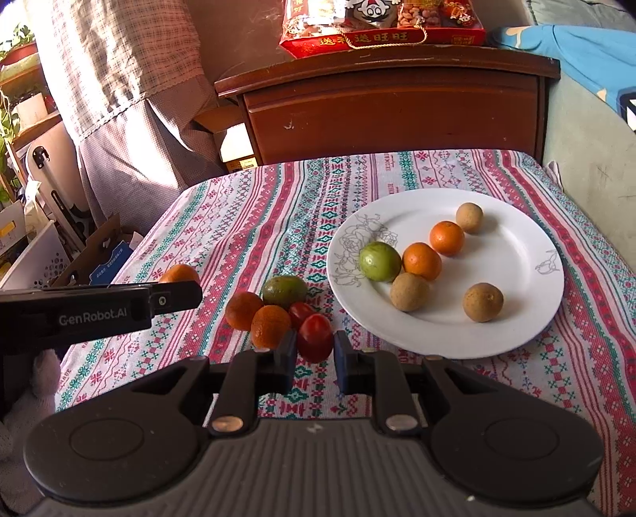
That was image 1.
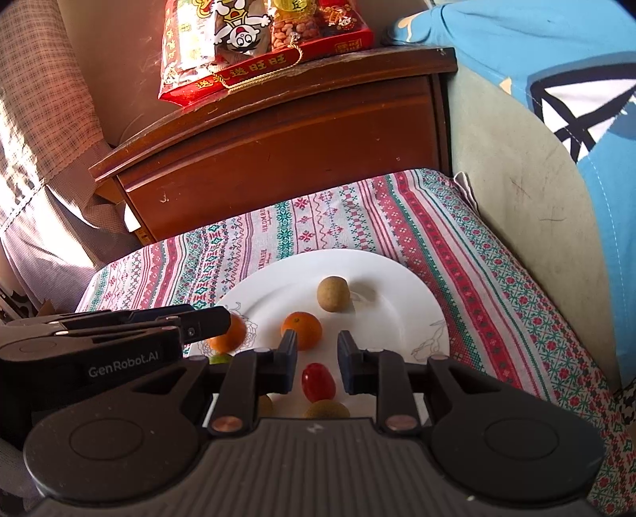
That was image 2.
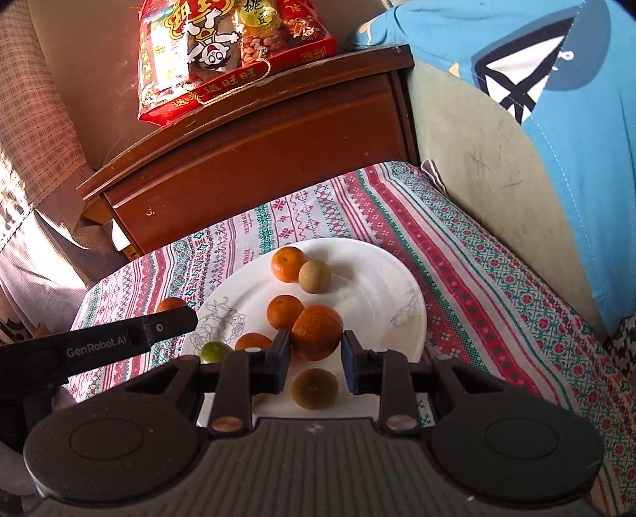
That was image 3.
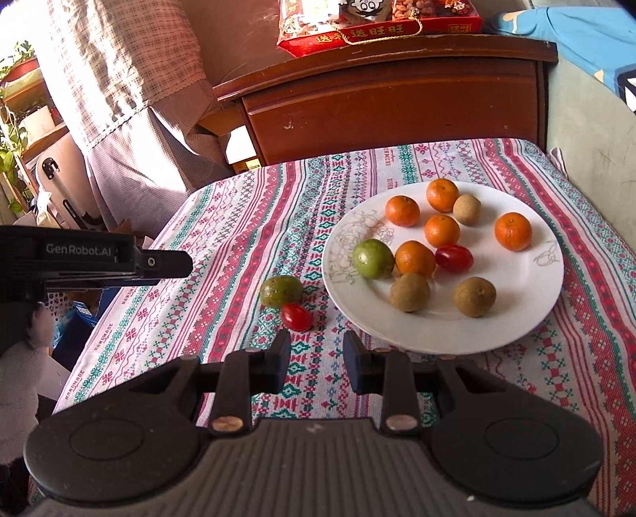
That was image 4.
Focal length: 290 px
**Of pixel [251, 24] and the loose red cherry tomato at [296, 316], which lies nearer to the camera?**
the loose red cherry tomato at [296, 316]

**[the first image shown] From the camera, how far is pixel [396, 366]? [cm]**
8.4cm

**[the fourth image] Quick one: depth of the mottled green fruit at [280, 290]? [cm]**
22.7cm

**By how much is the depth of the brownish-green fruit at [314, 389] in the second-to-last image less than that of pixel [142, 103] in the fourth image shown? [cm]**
30.2cm

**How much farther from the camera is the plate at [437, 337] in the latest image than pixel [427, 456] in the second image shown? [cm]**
12.3cm

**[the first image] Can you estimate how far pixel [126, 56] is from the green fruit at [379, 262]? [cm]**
61.4cm

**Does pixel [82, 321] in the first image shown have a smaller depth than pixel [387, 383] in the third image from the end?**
nope

